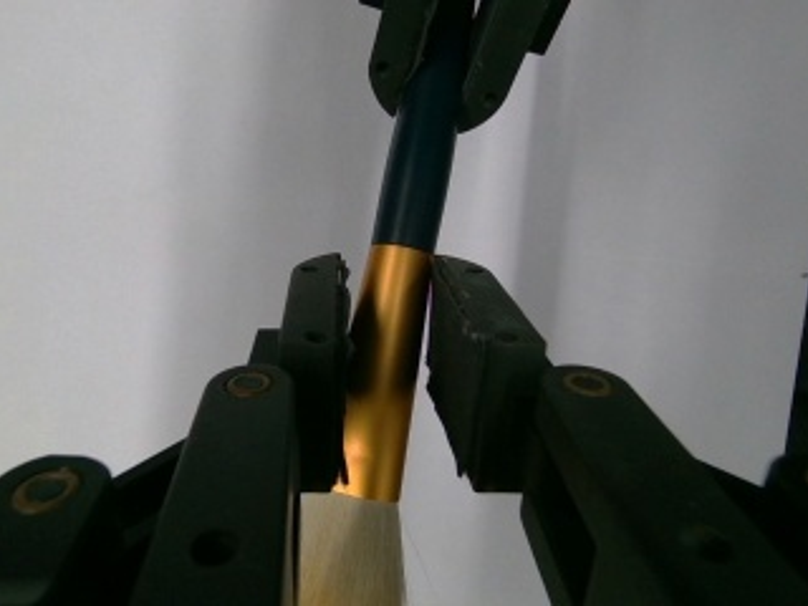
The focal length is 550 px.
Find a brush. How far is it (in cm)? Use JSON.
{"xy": [352, 544], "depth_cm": 9.0}
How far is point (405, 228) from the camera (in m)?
0.094
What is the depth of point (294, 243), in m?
0.194
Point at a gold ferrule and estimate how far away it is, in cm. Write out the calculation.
Position in the image: (390, 311)
Endpoints: (364, 495), (398, 245)
Apparent size = √((398 - 364)² + (495 - 245)²) = 252 px
Physical size ≈ 4.3 cm
Distance = focal length × physical size / apparent size = 550 × 4.3 / 252 = 9.4 cm
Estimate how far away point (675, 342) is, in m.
0.175
